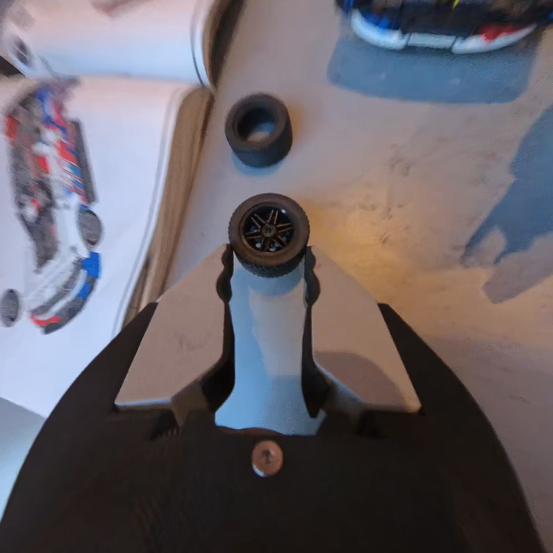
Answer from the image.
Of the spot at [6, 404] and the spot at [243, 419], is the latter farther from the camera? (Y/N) N
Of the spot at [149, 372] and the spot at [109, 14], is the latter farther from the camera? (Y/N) Y
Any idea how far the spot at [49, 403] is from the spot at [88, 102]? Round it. approx. 22 centimetres
